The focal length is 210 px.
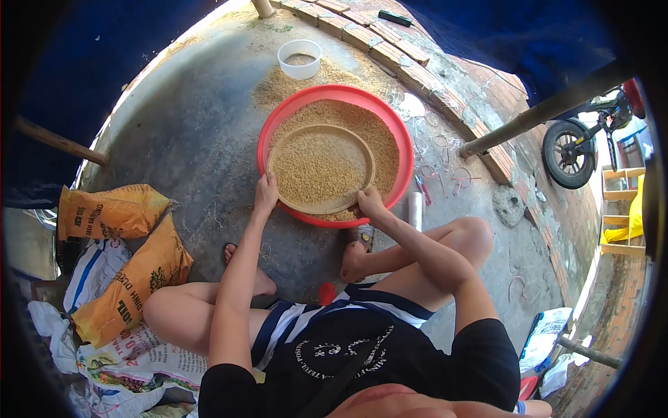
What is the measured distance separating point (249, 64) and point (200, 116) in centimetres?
33.5

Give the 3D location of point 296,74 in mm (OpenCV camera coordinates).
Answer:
(-145, -546, 748)

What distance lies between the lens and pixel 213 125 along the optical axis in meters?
0.73

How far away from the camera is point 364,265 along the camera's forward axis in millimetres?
575

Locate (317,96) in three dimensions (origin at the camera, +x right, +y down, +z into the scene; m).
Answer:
(-0.050, -0.383, 0.664)

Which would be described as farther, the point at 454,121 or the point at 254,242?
the point at 454,121

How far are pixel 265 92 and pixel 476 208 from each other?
980 mm

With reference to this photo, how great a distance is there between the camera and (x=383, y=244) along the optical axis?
2.324 feet

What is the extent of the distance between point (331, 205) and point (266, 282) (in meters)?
0.33

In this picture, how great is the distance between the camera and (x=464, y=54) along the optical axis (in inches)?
14.44

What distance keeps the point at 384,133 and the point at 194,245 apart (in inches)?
30.90

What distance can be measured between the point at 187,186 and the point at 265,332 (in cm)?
63.7

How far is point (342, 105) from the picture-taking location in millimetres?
684

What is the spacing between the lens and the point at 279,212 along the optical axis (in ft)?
2.31

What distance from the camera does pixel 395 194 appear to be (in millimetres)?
601

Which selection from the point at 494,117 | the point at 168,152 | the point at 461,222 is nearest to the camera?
the point at 461,222

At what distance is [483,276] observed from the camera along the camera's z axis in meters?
0.71

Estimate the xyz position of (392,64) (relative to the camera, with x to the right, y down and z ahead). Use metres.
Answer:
(0.263, -0.627, 0.754)

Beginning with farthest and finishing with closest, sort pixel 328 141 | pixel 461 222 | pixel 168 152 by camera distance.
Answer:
1. pixel 168 152
2. pixel 328 141
3. pixel 461 222

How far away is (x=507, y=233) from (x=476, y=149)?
1.411 feet

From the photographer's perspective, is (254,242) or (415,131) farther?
(415,131)

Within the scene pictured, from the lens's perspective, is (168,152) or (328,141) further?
(168,152)

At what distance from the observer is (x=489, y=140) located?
1.831 ft
